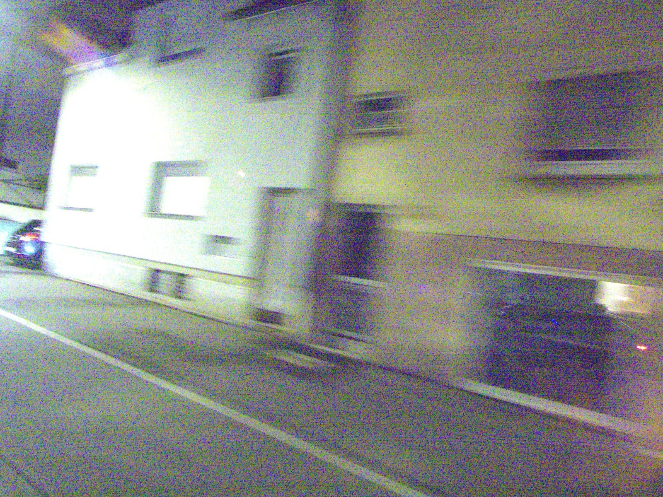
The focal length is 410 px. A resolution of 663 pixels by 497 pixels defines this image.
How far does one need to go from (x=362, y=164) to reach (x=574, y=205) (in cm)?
304

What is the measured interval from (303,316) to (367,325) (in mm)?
1056

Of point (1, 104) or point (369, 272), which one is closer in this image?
point (369, 272)

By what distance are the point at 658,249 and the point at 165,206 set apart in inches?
347

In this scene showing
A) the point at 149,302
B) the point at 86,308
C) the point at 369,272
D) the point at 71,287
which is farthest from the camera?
the point at 71,287

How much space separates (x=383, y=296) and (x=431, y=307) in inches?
29.1

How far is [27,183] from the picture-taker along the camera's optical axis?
19.9 m

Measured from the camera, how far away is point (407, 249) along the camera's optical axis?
579 centimetres

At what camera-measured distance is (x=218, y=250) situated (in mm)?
7907

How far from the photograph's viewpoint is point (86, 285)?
9941mm

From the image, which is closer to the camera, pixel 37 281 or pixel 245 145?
pixel 245 145

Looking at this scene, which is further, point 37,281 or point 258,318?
point 37,281

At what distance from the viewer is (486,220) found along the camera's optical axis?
5.33 meters

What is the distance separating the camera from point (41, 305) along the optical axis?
7009mm

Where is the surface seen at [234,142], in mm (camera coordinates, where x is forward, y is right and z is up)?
(7902, -1836, 1940)

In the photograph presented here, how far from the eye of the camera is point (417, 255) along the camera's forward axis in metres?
5.69

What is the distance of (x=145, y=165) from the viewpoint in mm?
9365

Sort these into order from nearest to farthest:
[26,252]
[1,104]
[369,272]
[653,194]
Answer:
[653,194] → [369,272] → [26,252] → [1,104]

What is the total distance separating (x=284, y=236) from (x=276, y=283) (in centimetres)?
84

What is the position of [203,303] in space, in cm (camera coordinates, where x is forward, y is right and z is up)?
(801, -247, -104)

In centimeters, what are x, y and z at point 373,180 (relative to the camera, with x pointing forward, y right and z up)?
(630, 65, 101)

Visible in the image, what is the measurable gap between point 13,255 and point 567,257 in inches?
586

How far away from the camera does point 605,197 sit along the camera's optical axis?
464 centimetres
